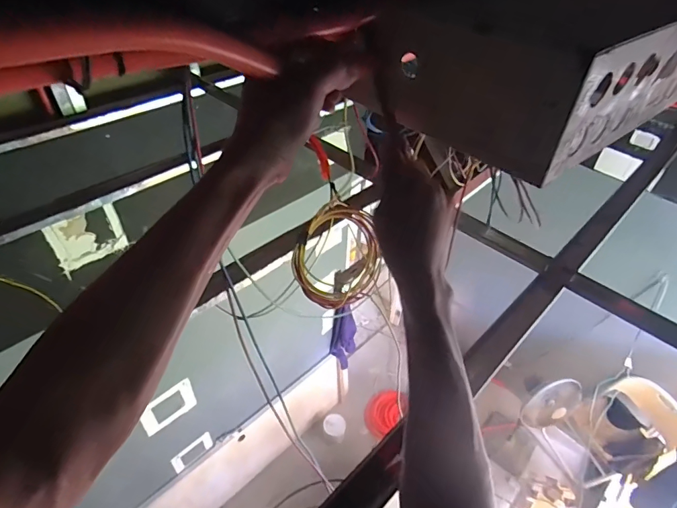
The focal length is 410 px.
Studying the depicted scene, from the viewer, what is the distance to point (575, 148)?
12.86 inches

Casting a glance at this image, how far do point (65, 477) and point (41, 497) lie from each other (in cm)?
1.3

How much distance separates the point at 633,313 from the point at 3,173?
5.882 ft

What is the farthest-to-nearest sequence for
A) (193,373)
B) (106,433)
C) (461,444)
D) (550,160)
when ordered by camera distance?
(193,373)
(461,444)
(550,160)
(106,433)

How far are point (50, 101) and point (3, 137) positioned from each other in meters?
0.150

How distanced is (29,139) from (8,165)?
0.093 metres

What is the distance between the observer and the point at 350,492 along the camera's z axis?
49.5 centimetres

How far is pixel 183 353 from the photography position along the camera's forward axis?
2.132 meters

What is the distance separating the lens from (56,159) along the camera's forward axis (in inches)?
46.77

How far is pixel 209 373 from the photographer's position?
2.405 metres

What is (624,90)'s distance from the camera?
33.1cm

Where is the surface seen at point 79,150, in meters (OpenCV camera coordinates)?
(-0.763, -0.306, 1.214)

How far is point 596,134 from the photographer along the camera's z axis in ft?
1.119

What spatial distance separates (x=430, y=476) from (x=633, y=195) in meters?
0.940

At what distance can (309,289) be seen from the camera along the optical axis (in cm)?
64.1

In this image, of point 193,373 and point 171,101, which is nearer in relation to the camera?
point 171,101

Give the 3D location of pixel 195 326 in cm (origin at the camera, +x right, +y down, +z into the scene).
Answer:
(-75.6, 38.4, 217.1)

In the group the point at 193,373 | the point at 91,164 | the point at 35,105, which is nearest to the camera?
the point at 35,105

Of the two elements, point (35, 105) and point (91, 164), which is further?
point (91, 164)

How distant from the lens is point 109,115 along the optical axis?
4.041 ft

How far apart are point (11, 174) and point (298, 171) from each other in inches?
37.07

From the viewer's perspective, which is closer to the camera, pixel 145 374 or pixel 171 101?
pixel 145 374

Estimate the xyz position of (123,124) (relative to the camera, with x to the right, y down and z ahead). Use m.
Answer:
(-0.657, -0.394, 1.257)
